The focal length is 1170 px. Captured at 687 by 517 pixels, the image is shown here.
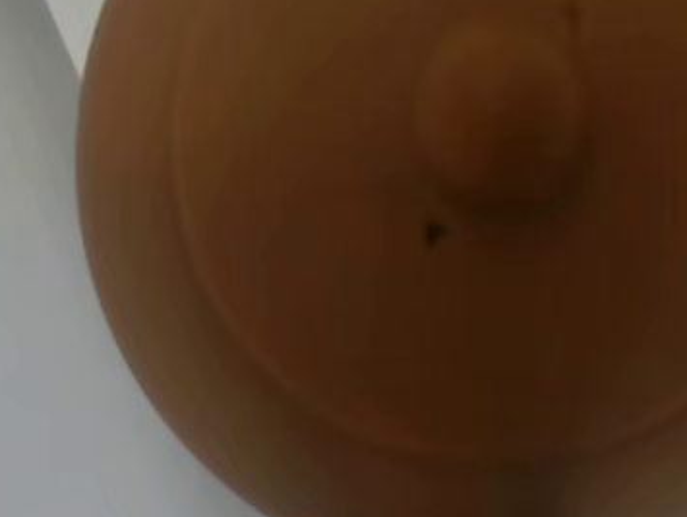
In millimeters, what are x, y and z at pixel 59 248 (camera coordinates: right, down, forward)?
(-74, -2, 315)

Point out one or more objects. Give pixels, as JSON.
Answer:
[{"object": "brown teapot", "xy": [498, 202]}]

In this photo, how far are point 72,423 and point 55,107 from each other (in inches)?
3.42

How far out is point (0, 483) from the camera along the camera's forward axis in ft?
1.08

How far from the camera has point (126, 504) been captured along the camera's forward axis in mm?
335

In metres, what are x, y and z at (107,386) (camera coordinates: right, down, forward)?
(-0.065, 0.035, 0.326)

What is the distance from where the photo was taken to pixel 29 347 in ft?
1.05

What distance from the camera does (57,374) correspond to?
324 mm

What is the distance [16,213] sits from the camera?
0.31 m

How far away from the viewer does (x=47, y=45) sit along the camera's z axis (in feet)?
0.97

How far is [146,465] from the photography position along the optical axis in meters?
0.33

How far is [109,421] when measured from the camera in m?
0.33
